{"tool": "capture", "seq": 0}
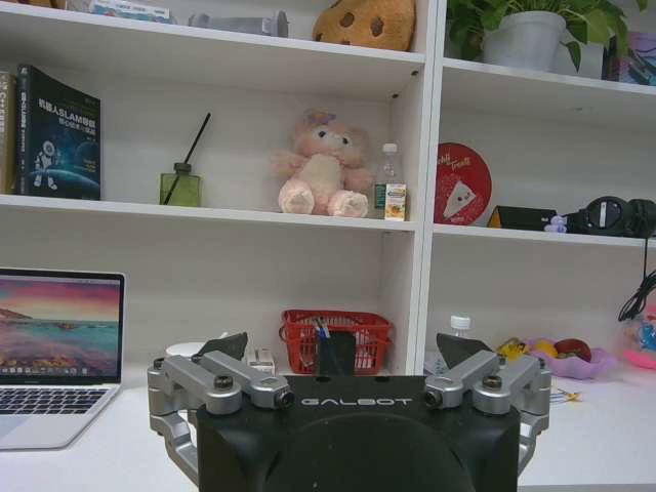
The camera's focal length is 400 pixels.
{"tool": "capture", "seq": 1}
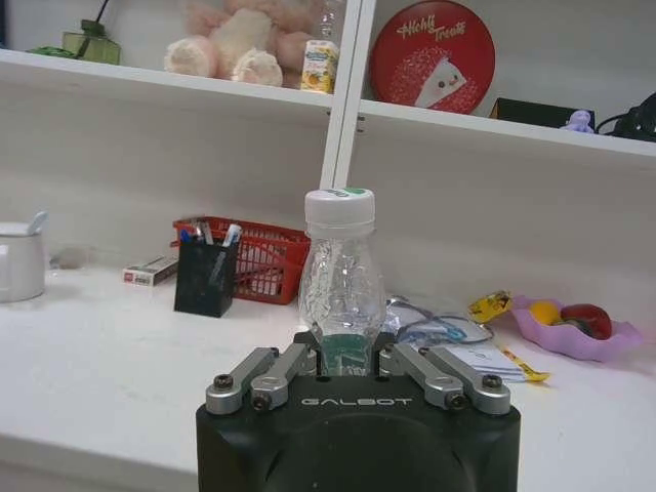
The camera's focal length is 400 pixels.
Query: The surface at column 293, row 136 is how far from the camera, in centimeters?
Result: About 81.1 centimetres
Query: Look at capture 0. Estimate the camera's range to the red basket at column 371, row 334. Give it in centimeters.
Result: About 88.9 centimetres
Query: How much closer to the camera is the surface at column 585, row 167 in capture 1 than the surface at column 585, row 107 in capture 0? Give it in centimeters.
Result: 22.4 centimetres
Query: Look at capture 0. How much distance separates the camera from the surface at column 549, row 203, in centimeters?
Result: About 111.7 centimetres
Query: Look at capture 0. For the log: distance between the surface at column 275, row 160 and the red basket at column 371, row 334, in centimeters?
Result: About 45.2 centimetres
